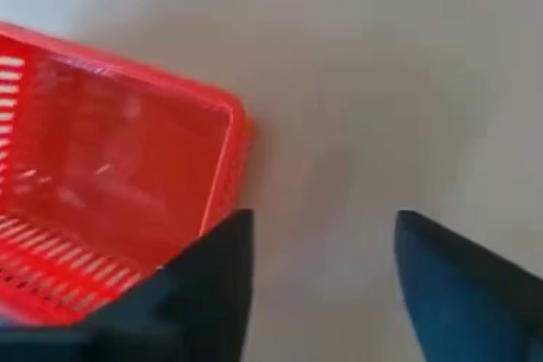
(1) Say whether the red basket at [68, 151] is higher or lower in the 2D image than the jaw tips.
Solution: The red basket at [68, 151] is higher in the 2D image.
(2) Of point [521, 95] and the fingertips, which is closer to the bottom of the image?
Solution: The fingertips are nearer the bottom of the image than point [521, 95].
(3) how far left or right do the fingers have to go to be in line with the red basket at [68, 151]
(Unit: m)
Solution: Around 0.130 m to the left.
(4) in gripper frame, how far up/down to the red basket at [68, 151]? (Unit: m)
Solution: Move 0.035 m down.
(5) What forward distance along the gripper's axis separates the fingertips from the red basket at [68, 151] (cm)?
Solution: The red basket at [68, 151]: 14.7 cm.
